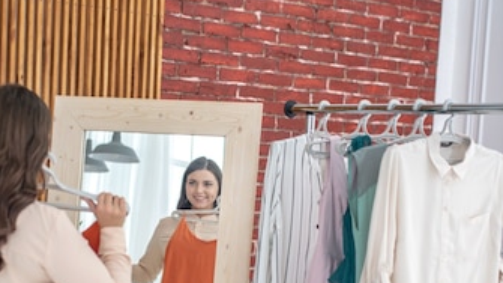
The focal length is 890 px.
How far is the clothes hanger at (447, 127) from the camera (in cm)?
262.2
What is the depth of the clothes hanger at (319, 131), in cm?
295.3
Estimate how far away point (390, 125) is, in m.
2.94
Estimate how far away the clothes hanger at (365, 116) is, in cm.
290.2
